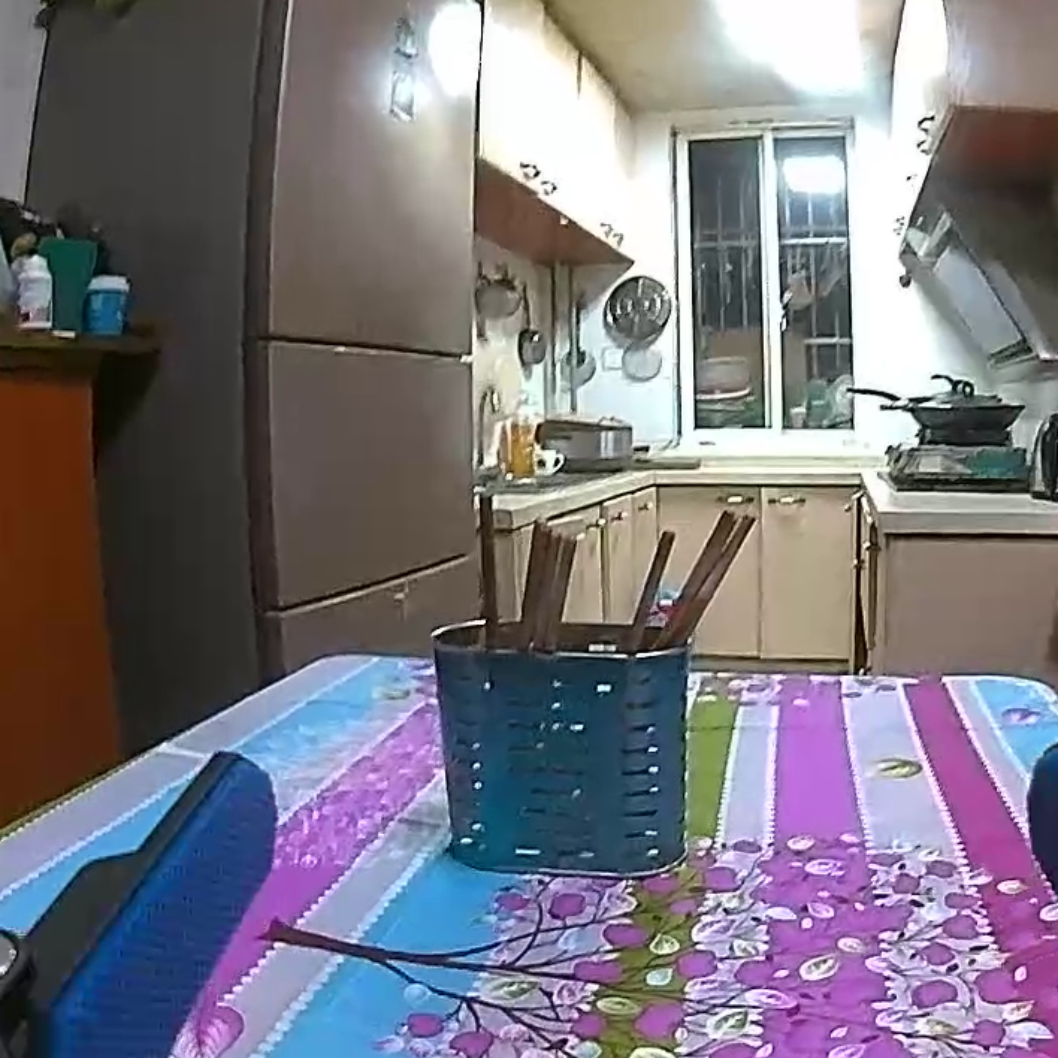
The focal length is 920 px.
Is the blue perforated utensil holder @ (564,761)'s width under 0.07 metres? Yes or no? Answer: No
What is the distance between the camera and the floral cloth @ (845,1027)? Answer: 0.361 metres
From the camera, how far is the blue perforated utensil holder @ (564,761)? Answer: 0.509 metres
